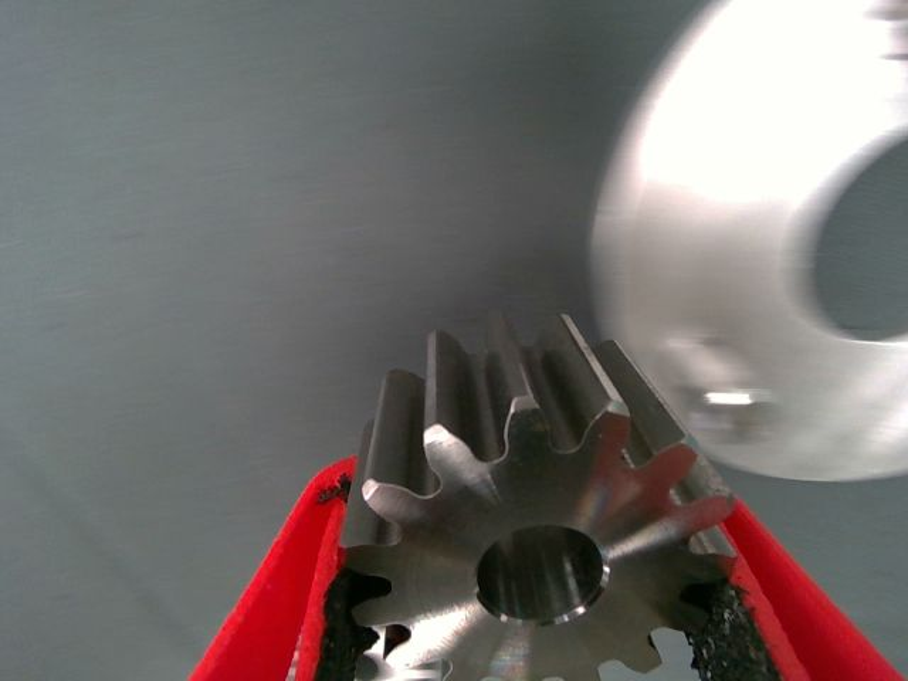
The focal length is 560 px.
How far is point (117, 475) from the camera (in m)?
0.165
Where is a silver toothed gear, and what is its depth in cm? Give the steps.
Location: (534, 552)
Edges: (351, 498), (729, 498)
Apparent size = 729 - 351 = 378 px
True size ≈ 4.7 cm
Distance from the camera = focal length × true size / apparent size = 560 × 4.7 / 378 = 7.0 cm
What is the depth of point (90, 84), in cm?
11.7
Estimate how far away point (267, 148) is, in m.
0.123
